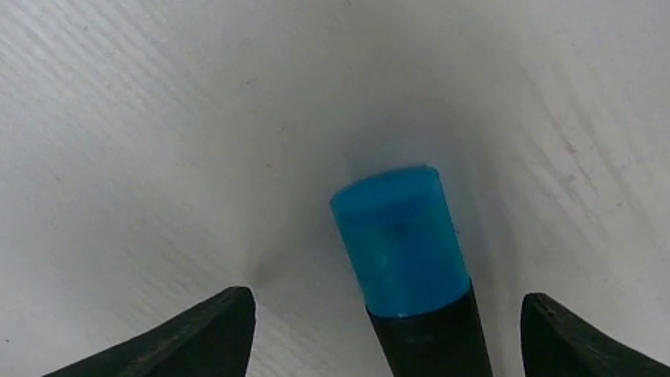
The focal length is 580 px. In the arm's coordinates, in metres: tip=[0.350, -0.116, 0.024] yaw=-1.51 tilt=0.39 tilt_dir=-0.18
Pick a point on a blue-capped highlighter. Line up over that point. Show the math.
Blue-capped highlighter: pixel (392, 218)
Spot straight below the gripper: (383, 301)
Offset right in the image ≈ 0.003 m
Offset up in the image ≈ 0.028 m
Image right, in the arm's axes = (cos(yaw), sin(yaw)) = (cos(-1.51), sin(-1.51)) = (0.061, -0.998)
Image up, in the arm's axes = (-sin(yaw), cos(yaw)) = (0.998, 0.061)
Move = offset right · image right + offset up · image up = 0.003 · (0.061, -0.998) + 0.028 · (0.998, 0.061) = (0.028, -0.001) m
New position = tip + move = (0.350, -0.116) + (0.028, -0.001) = (0.378, -0.117) m
Distance to move = √(0.028² + (-0.001)²) = 0.028 m
Already lined up (within 0.02 m)? 0.028 ≥ 0.02, so no
